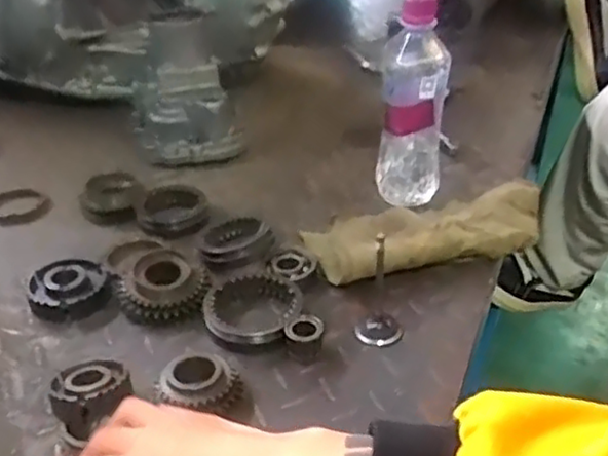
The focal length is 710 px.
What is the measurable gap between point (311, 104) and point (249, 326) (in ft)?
1.500

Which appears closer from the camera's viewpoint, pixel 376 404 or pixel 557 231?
pixel 376 404

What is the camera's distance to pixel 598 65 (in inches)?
47.90

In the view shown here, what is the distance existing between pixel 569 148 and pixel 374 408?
2.245ft

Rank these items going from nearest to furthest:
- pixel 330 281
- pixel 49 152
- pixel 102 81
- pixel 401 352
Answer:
pixel 401 352 → pixel 330 281 → pixel 49 152 → pixel 102 81

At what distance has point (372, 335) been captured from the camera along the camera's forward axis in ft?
1.858

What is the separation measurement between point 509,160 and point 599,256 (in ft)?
1.550

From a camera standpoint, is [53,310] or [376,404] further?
[53,310]

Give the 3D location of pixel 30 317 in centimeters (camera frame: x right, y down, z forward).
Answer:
(-23.0, 7.7, 60.5)

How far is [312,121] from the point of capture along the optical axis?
3.138 ft

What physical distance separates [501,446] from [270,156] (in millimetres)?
548

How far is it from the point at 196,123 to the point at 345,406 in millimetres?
418

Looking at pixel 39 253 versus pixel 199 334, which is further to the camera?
pixel 39 253

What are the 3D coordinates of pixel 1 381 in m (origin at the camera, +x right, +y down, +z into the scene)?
(-0.228, 0.117, 0.539)

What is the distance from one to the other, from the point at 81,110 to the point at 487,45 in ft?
2.234

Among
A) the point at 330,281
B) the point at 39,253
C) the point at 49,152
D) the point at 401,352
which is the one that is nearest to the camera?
the point at 401,352

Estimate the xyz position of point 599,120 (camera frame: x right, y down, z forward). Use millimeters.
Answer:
(414, -149, 1002)

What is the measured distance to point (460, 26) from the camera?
1.204 m

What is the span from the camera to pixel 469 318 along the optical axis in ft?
1.976

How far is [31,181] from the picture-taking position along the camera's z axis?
806 millimetres

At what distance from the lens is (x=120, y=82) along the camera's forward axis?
37.79 inches

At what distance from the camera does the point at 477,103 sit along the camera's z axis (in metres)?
0.970

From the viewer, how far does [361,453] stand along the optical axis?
36.6 cm
